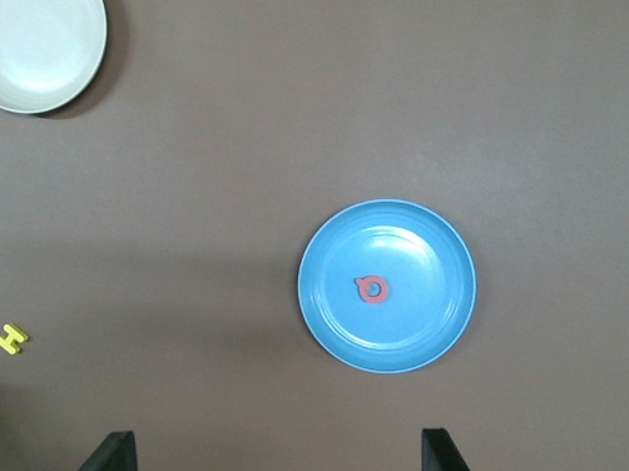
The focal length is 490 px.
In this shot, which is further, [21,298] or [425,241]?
[21,298]

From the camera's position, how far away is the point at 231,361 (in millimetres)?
588

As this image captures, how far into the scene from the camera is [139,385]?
603mm

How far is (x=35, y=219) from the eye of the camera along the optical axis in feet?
2.005

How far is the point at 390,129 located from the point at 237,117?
18.0 centimetres

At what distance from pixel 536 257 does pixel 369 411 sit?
0.265 m

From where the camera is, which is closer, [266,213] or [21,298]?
[266,213]

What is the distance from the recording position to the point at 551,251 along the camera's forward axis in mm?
545

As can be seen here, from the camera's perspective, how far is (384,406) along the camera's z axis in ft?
1.869

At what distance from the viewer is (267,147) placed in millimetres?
577

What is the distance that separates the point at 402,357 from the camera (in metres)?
0.550

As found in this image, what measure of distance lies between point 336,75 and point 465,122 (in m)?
0.156

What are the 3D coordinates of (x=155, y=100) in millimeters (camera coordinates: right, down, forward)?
(-191, -162, 590)

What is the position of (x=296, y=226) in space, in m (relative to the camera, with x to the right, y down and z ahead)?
(-0.021, -0.011, 0.575)

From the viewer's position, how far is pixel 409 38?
556 mm

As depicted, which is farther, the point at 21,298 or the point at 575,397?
the point at 21,298

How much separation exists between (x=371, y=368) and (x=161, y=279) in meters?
0.277

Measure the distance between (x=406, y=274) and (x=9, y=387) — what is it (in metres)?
0.536

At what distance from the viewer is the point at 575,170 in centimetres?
54.0

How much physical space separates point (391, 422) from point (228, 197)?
0.333 metres

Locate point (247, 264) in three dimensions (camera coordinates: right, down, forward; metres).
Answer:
(-0.081, 0.036, 0.583)
